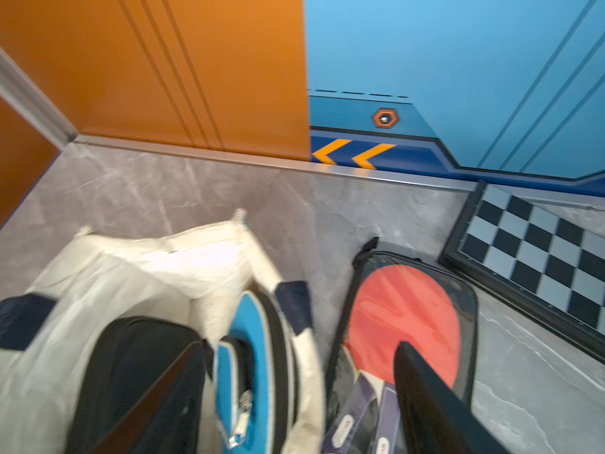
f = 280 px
Q1. In camera-relative terms, what left/right, up/down and forward/back movement carries the dark pouch at (123, 365) to the position of the blue zipped paddle case at (249, 331)? No need to be exact.
A1. right: 13 cm, then up: 3 cm, then forward: 1 cm

Q2. Which horizontal direction in the frame should the gripper slide to get away from the red paddle at (401, 312)?
A2. left

Q3. If the gripper moves 16 cm straight forward, do its fingertips overshoot the position level with the red paddle at (401, 312)? Return a boolean.
A3. false

